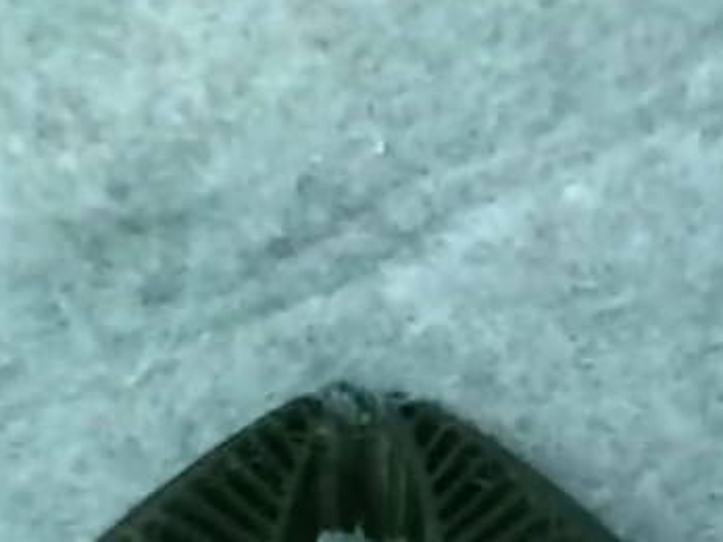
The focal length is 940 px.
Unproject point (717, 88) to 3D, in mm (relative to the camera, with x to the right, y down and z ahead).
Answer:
(39, -20, 101)

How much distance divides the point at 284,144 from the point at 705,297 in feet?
0.17

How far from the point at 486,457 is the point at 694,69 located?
4.8 cm

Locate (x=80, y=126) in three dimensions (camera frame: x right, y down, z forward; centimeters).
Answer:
(-3.3, -1.7, 11.2)

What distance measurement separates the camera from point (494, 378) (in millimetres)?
114

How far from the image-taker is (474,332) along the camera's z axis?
0.368ft

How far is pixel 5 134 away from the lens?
0.373ft

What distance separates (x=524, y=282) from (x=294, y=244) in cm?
2.8

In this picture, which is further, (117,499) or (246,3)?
(117,499)

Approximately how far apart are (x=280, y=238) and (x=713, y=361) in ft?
0.17

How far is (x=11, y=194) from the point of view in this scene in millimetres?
115

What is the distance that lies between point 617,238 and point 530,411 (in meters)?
0.02

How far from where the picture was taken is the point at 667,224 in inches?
4.15

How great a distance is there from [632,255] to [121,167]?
6.1 cm

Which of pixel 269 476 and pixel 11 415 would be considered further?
pixel 11 415

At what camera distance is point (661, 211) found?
0.10 metres

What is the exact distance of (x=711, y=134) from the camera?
0.10 metres

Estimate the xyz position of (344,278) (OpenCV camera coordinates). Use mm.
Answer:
(-2, 1, 113)

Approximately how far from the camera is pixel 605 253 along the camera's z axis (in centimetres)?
10.7

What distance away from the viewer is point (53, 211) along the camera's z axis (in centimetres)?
11.5
